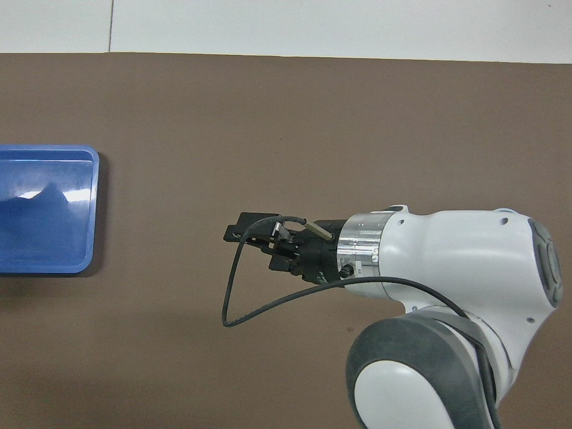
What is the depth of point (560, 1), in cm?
96.7
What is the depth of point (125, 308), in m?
0.85
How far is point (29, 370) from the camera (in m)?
0.82
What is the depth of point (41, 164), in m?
0.89
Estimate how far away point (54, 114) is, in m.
0.90
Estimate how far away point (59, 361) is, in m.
0.82
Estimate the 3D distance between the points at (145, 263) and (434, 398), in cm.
70.6
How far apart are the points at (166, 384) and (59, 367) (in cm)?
21.7
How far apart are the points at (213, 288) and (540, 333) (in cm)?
69.3
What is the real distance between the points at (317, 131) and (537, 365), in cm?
67.4
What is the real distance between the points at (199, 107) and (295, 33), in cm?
28.2
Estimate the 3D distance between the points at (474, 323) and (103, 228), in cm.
75.2
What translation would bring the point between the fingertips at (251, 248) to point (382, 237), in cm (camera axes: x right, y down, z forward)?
13.6, -2.5, -17.0
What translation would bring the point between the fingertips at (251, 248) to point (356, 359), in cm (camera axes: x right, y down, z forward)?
9.6, 6.3, -24.8
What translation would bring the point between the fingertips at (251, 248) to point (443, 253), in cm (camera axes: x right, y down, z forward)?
17.4, -1.4, -21.6
